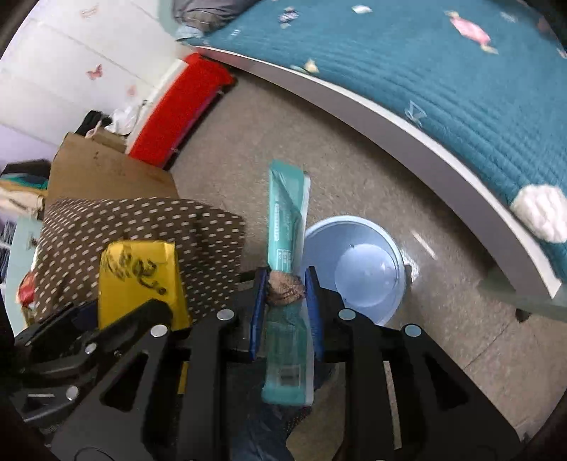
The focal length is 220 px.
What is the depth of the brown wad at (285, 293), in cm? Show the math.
Physical size ≈ 1.7 cm
Edges: (284, 306), (287, 273)
Size in the image = √((287 − 284)² + (306 − 273)²) = 33 px
Distance from the camera = focal length × physical size ÷ size in the image = 220 × 1.7 ÷ 33 = 11.3 cm
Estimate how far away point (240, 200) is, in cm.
95.2
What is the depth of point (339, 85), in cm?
31.8
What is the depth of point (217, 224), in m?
0.239
